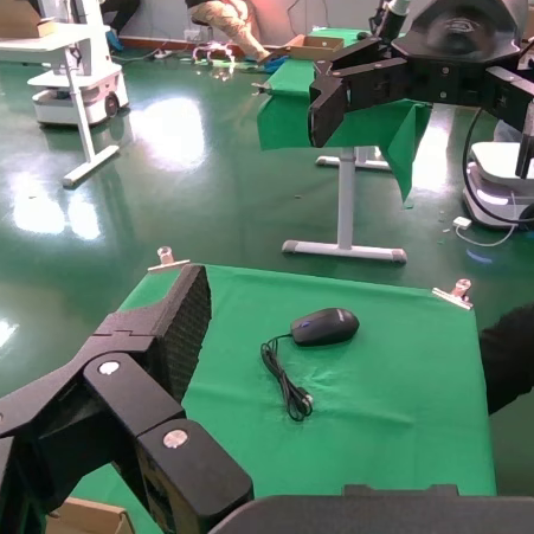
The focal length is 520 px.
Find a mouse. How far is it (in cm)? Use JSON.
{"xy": [326, 327], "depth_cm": 77.2}
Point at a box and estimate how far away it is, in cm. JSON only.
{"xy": [5, 12], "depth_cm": 235.0}
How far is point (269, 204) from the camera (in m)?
2.475
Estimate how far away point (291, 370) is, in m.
0.730
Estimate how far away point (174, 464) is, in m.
0.081
